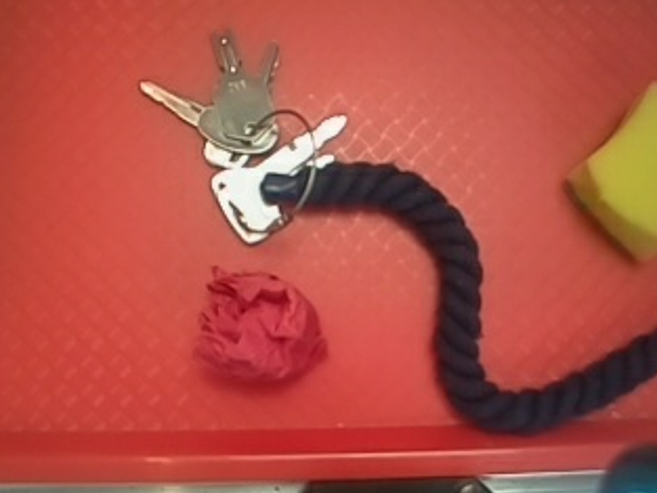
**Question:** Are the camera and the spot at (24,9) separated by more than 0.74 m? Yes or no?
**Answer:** No.

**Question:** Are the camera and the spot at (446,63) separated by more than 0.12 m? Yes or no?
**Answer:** Yes.

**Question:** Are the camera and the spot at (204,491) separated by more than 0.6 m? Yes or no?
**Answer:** No.

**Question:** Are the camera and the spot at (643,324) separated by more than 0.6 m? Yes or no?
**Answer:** No.

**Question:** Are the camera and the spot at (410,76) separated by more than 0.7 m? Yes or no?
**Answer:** No.

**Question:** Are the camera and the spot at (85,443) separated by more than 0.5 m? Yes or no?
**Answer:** No.

